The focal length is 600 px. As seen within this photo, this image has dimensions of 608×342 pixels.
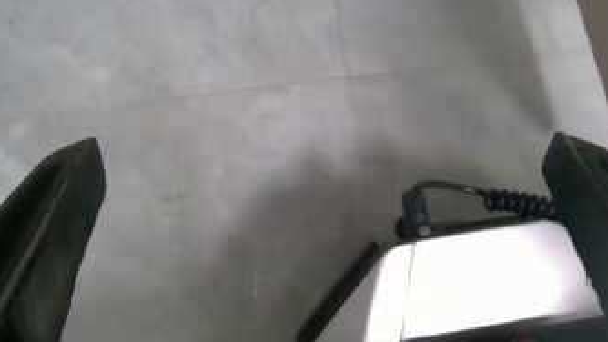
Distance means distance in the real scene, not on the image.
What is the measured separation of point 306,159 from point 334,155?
0.127 feet

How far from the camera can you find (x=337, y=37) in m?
0.858

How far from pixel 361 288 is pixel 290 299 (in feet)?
0.901

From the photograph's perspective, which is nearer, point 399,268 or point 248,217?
point 399,268

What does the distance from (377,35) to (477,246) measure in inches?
16.05

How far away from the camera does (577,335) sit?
0.562 meters

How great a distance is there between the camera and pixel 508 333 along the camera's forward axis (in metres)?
0.555

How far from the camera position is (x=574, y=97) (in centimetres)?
87.4

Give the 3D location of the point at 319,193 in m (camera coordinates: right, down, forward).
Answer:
(0.023, 0.031, 0.827)

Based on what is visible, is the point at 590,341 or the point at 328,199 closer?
the point at 590,341

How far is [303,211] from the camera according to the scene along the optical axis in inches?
32.39

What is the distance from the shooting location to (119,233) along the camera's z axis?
0.799 meters

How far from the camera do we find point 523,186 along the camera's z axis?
84.8 cm

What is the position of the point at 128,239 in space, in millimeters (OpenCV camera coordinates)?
(-238, 93, 799)

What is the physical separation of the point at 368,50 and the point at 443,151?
18.1 cm

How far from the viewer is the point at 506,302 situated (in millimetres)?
557

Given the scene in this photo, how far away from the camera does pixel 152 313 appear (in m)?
0.791

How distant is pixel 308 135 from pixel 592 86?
16.69 inches

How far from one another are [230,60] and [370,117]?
214 millimetres

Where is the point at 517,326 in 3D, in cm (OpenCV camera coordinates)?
(20.1, 14.6, 55.6)
